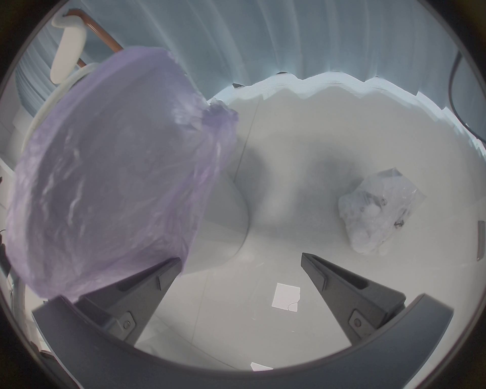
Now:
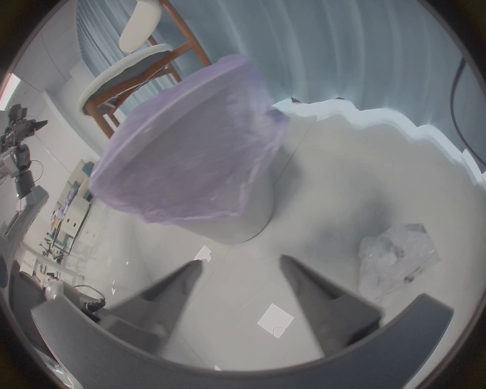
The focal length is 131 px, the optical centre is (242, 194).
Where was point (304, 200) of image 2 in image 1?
[271, 179]
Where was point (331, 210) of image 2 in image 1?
[300, 181]
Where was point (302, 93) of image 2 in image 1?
[242, 77]
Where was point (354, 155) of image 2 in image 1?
[307, 123]
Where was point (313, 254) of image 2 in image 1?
[297, 229]
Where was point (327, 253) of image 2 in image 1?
[310, 223]
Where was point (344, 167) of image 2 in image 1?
[301, 137]
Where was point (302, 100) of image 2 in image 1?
[243, 84]
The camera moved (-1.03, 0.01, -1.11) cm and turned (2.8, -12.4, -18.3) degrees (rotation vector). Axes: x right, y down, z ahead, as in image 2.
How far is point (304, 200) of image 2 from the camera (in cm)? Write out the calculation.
Match in image 1: (271, 179)
Lens distortion: small
Without the rotation = (271, 179) rotated by (-2.8, 12.4, 18.3) degrees = (305, 200)
Shift in x = 305 - 304 = 1 px, too small to triangulate
Depth by eye ≈ 25.4 cm
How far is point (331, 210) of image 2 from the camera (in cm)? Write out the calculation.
Match in image 1: (300, 181)
Lens distortion: too large to triangulate
Depth by eye ≈ 21.9 cm
